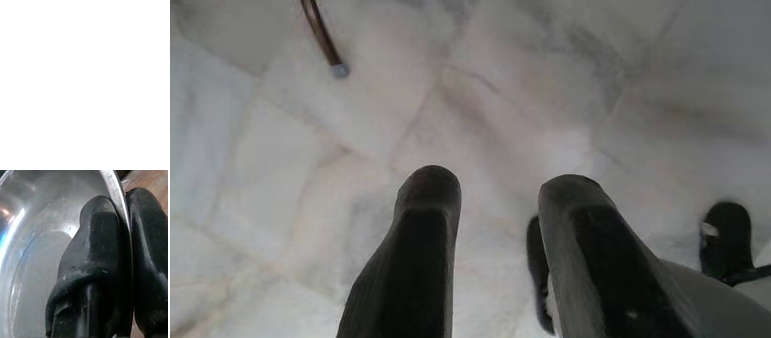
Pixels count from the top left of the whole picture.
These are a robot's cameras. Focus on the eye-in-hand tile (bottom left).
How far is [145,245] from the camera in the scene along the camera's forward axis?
62 mm

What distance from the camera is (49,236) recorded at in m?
0.179

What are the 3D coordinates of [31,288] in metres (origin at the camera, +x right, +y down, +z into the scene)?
(-0.040, 0.027, 0.184)

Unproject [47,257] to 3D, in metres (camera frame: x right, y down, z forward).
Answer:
(-0.027, 0.002, 0.176)

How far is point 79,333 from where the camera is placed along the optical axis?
70 mm

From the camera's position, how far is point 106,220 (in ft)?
0.232

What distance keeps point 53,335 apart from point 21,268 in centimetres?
13.6

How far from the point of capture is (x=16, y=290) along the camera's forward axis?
0.201 metres

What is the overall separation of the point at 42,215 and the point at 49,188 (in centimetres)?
2.5

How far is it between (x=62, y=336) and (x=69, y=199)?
10.8 cm

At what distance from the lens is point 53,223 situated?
17.7cm

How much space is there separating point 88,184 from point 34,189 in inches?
2.61

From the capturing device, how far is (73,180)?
0.147 m

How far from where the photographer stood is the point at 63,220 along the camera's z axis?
16.6 cm

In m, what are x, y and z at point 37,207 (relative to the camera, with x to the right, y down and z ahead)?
(-0.039, -0.040, 0.192)

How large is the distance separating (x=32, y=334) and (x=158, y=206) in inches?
5.37

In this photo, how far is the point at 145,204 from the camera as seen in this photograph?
0.073 meters
